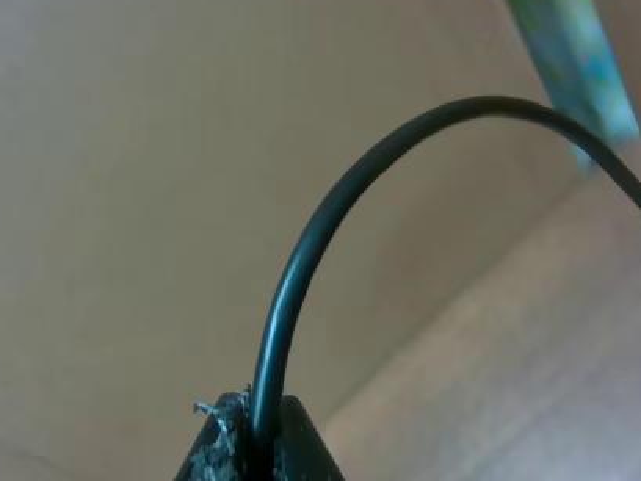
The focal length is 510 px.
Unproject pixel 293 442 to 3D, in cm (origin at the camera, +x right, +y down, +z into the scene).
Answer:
(-0.4, 2.8, 7.1)

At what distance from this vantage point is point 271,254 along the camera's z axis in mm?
524

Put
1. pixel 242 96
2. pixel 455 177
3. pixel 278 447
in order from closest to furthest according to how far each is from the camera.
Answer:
pixel 278 447 → pixel 242 96 → pixel 455 177

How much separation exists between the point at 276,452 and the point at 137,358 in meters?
0.482

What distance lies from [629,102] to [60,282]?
2.072 ft

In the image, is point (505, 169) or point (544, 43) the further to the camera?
point (505, 169)

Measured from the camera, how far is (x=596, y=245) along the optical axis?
59.7cm

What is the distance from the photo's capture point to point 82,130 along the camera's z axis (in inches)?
15.62

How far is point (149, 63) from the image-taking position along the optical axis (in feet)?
1.307

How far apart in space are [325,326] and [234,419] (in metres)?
0.525

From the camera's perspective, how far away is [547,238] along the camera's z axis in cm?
63.9

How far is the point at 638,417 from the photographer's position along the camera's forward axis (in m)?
0.485

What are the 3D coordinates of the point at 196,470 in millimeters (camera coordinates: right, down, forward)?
(-16, 29, 63)

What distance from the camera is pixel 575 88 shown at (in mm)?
594

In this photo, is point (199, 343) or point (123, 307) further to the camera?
point (199, 343)

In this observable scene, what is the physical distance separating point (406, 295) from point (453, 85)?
247mm

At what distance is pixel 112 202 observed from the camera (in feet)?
1.416

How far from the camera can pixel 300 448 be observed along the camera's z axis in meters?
0.070

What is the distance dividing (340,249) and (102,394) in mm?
294

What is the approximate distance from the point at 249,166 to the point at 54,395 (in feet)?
0.996

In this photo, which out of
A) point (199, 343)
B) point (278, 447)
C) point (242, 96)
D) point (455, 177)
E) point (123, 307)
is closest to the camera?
point (278, 447)

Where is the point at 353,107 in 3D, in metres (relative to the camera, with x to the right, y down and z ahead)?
(0.030, -0.128, 0.492)

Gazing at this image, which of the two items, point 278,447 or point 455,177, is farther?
point 455,177
